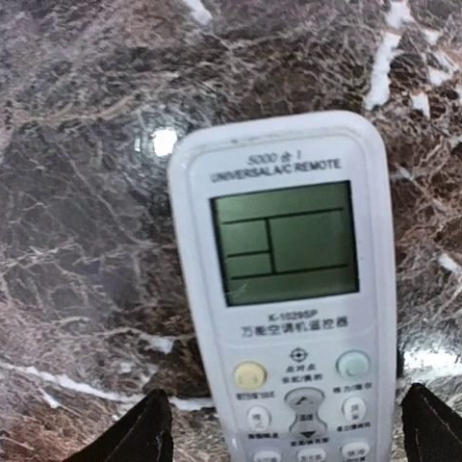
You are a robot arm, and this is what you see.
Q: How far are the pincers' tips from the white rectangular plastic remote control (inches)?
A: roughly 1.8 inches
